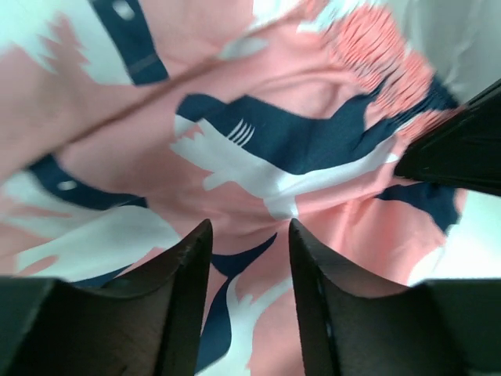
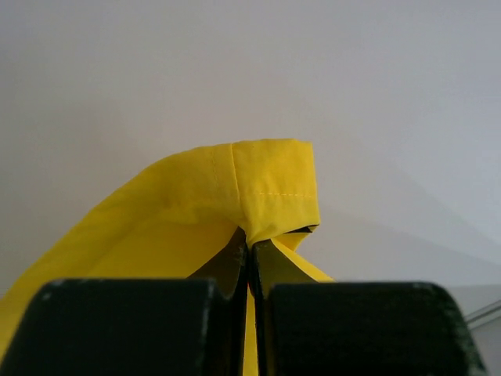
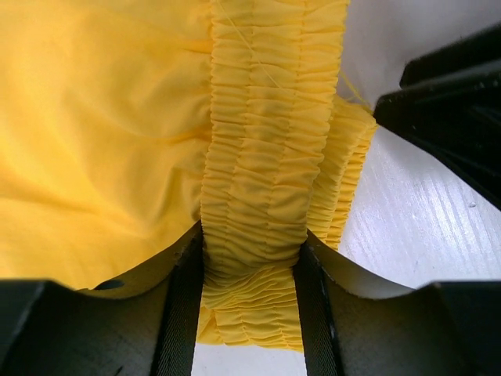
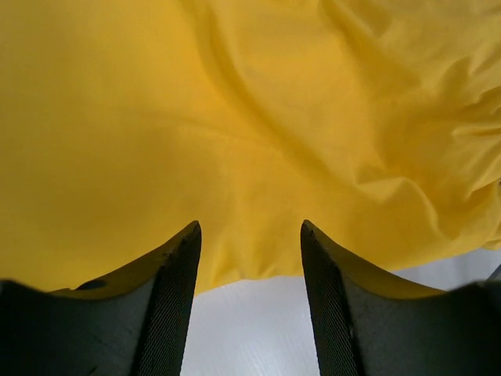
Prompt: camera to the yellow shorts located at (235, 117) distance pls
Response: about 225 millimetres

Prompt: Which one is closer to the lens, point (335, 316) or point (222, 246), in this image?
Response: point (335, 316)

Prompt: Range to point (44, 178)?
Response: about 168 millimetres

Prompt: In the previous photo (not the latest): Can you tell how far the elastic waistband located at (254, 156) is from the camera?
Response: about 104 millimetres

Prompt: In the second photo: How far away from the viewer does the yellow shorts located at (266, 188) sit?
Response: about 133 millimetres

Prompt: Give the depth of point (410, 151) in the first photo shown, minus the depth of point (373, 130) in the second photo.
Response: -268 millimetres

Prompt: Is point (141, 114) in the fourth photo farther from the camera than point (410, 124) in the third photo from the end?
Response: no

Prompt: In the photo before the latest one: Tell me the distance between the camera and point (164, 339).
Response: about 73 millimetres

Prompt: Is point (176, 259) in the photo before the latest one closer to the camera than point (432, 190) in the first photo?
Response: yes

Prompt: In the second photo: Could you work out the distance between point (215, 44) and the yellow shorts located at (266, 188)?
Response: about 254 millimetres

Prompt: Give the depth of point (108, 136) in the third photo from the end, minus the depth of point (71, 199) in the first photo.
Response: 225 millimetres

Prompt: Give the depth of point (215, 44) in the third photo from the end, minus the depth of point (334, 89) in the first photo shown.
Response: 169 millimetres

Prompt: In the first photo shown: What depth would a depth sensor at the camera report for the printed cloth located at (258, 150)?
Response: about 159 millimetres

